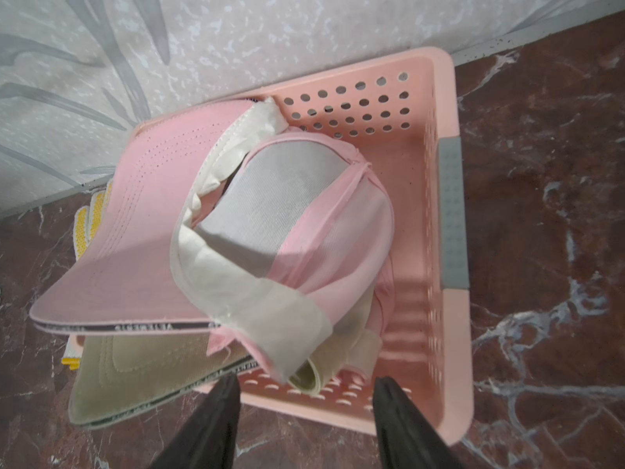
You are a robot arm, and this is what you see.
What's the z-distance of the pink baseball cap at (132, 251) from the camera?
Answer: 18.2 cm
What's the distance to the beige cap at (141, 366) from the camera position?
Answer: 14.6 cm
The spot at (256, 440) is how far from the camera?
Answer: 22.3 cm
distance the spot at (203, 436) and the beige cap at (141, 366)
Answer: 11.0 cm
Camera-to-pink basket at (450, 122) range?
Answer: 15.3 cm
